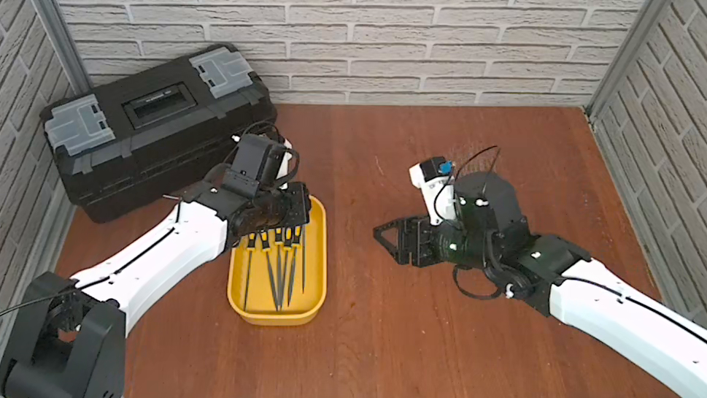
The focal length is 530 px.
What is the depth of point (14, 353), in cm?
46.1
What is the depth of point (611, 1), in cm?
105.8
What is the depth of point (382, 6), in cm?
106.4
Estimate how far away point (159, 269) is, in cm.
52.1
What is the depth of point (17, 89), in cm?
97.2
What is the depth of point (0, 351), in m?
0.922
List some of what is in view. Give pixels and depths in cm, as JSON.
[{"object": "black plastic toolbox", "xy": [115, 144], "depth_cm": 93.3}]
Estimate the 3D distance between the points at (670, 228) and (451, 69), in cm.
53.6
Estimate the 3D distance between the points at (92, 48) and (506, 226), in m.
0.941
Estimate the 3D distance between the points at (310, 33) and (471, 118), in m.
0.423
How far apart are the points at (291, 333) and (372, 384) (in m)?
0.157
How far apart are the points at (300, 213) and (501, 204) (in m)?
0.295
